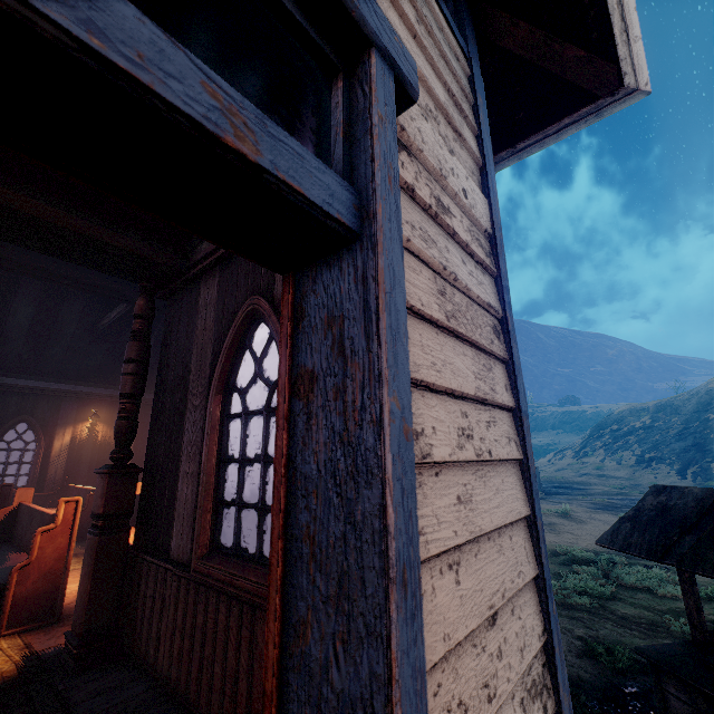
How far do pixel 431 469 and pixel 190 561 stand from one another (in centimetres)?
302

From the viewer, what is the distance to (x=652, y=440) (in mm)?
33281

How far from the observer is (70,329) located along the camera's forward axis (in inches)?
426

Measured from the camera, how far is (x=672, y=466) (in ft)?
92.3

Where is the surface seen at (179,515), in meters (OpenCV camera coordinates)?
(-1.66, 1.48, 3.33)

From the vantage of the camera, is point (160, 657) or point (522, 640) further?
point (160, 657)

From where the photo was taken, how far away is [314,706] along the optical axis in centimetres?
61

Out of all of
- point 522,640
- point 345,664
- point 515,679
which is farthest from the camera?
point 522,640

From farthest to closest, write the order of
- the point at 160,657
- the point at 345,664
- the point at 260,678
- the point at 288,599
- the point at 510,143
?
the point at 160,657
the point at 510,143
the point at 260,678
the point at 288,599
the point at 345,664

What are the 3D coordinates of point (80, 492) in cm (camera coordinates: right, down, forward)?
(-728, 357, 941)

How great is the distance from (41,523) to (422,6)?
666cm

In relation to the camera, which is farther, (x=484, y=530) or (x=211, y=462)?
(x=211, y=462)

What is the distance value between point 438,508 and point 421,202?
3.17 ft

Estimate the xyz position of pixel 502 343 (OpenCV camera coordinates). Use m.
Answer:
(0.66, -0.06, 1.61)

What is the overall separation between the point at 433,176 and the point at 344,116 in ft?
2.04

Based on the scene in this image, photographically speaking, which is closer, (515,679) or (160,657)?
(515,679)

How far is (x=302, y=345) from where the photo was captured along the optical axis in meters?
0.83

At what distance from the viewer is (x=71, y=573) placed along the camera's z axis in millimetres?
5742

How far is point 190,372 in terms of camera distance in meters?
3.78

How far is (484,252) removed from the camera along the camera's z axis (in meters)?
1.66

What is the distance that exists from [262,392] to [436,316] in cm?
459

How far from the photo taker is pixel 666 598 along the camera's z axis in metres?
6.82

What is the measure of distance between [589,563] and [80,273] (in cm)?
1406
